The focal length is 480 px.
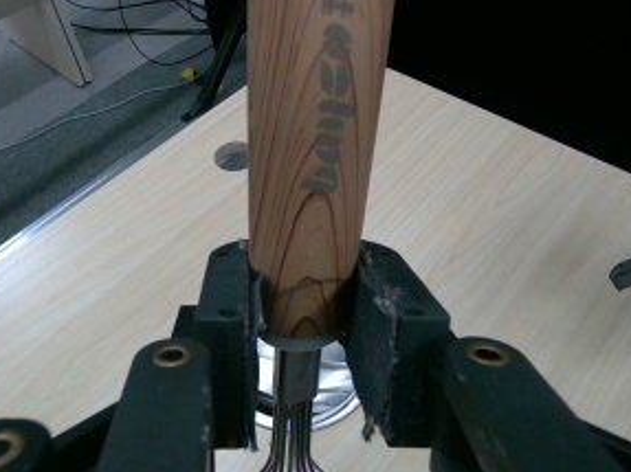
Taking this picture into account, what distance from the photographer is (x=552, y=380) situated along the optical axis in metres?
0.410

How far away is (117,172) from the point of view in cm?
140.7

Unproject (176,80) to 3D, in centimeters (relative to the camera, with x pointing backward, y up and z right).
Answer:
(-169.6, 56.7, -50.4)

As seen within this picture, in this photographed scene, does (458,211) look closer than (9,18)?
Yes

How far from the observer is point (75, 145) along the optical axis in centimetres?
148.9

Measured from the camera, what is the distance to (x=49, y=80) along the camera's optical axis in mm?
1691

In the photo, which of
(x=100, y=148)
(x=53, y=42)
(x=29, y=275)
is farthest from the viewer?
(x=53, y=42)

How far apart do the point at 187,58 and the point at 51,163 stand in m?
0.658

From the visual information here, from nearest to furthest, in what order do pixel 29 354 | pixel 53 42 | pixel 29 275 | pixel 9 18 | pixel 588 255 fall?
pixel 29 354 → pixel 29 275 → pixel 588 255 → pixel 53 42 → pixel 9 18

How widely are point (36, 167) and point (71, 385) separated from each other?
1.289 metres

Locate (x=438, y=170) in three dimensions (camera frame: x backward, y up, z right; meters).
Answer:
(-0.546, 0.072, 0.134)

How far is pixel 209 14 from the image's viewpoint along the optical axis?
5.137ft

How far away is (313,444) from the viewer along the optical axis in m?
0.380

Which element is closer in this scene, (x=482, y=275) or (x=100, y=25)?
(x=482, y=275)

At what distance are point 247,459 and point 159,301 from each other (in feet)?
0.540

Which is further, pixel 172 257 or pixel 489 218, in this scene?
pixel 489 218

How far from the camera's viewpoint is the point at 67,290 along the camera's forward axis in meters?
0.439

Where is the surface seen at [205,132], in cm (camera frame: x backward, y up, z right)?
(-57.6, 12.7, -13.5)

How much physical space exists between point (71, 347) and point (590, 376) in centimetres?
44.3

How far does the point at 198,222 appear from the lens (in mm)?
494

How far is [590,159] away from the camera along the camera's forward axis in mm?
559

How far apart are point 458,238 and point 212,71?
1.273 metres

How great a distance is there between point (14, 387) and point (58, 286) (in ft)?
0.334
